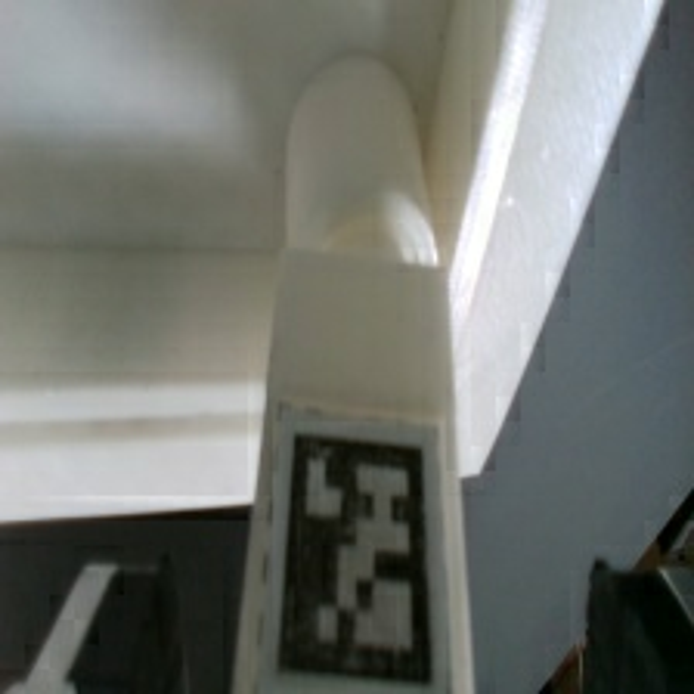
Q: Figure out whether the surface at (537, 441) or the surface at (472, 602) is nearer the camera.
A: the surface at (537, 441)
Q: Find the distance between the surface at (286, 649) and the camera.
A: 0.067 m
Q: Which lies at a shorter distance from the camera: the surface at (206, 351) or the surface at (317, 280)?
A: the surface at (317, 280)
Q: Tell me if the surface at (553, 376) is beyond 0.28 m from the camera.
A: no
Q: What is the true 3D distance from the surface at (621, 559) to the surface at (553, 376)?
A: 0.130 m
Q: Length of the straight line joining the surface at (206, 351) and the surface at (472, 602)?
A: 0.201 m
Q: Please report the distance between the lens and the surface at (621, 559).
A: 0.272 m
